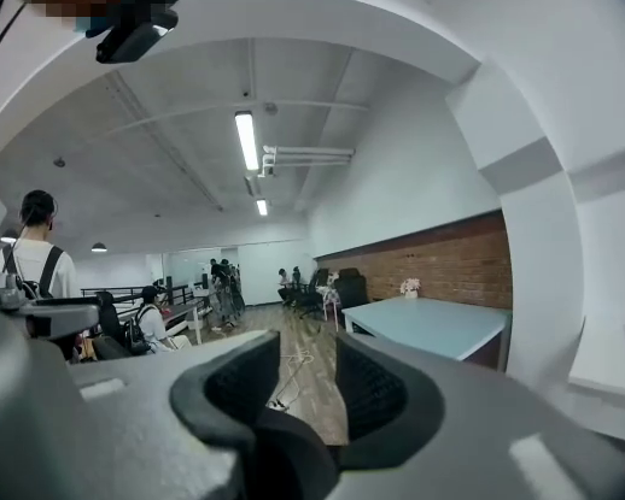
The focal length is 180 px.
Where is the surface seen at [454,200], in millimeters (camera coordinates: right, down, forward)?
(1074, -366, 1159)

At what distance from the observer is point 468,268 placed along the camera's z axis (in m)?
1.20

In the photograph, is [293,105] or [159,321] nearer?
[159,321]

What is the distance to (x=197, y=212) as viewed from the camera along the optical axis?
5.24 metres

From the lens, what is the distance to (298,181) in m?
4.22

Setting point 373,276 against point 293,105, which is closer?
point 293,105

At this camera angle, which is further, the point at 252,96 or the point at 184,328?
the point at 184,328

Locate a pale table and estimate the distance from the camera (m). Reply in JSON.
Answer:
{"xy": [431, 327], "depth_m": 1.037}

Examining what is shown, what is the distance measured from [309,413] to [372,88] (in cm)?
342.9

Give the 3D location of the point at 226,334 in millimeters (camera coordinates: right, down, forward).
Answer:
(-1812, 1803, 3451)

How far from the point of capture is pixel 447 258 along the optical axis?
1.42 m

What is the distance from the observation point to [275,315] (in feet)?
15.56

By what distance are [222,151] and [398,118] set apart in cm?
300.1

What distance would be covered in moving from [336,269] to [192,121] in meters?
4.14

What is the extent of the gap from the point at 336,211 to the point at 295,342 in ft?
8.44

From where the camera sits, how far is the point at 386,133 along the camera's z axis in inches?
68.41

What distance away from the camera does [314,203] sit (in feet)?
16.76

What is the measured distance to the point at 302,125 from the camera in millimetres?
2461
